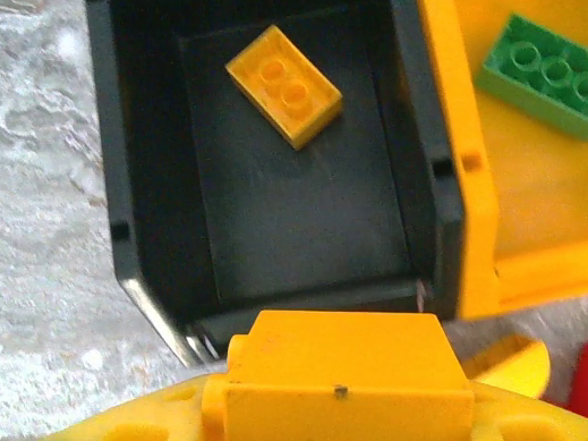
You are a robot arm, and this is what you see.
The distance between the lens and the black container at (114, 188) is 16.0 cm.
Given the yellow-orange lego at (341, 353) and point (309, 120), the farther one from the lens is point (309, 120).
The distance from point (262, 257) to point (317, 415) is 16.4 cm.
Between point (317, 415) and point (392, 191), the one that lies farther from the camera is point (392, 191).
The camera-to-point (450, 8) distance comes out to 15.2 cm.
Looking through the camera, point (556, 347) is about 20.6 cm away.
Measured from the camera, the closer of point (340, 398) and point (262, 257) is point (340, 398).
